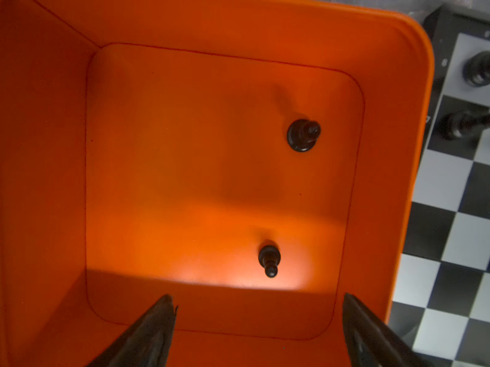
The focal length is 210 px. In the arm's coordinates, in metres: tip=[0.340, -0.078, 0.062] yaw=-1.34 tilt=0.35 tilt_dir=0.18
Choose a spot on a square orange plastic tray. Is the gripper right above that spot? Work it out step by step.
Square orange plastic tray: at (30, 190)
Going straight down, the gripper lands at: (255, 253)
Offset right in the image: about -0.115 m
Offset up in the image: about 0.048 m
Image right, in the arm's axes = (cos(yaw), sin(yaw)) = (cos(-1.34), sin(-1.34)) = (0.229, -0.973)
Image up, in the arm's axes = (-sin(yaw), cos(yaw)) = (0.973, 0.229)
Move = offset right * image right + offset up * image up = -0.115 * (0.229, -0.973) + 0.048 * (0.973, 0.229) = (0.020, 0.123) m
Target = tip + move = (0.340, -0.078) + (0.020, 0.123) = (0.360, 0.045) m
Length of the move = sqrt(0.020^2 + 0.123^2) = 0.125 m
Lined up (within 0.02 m)? 0.125 >= 0.02, so no
